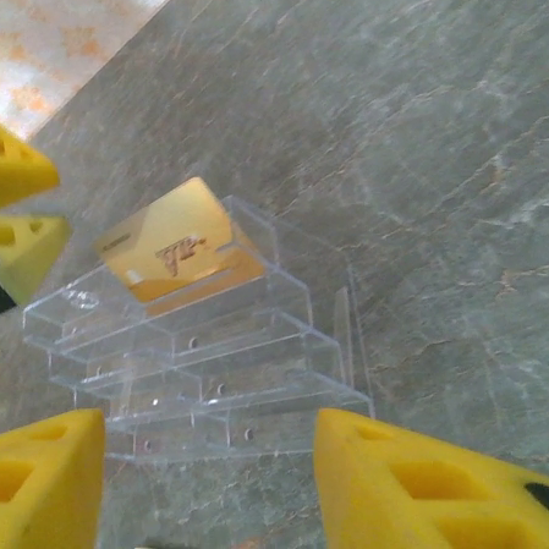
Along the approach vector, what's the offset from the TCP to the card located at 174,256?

15.4 cm.

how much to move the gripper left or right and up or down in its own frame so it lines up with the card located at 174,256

Left 1.9 cm, then down 3.8 cm.

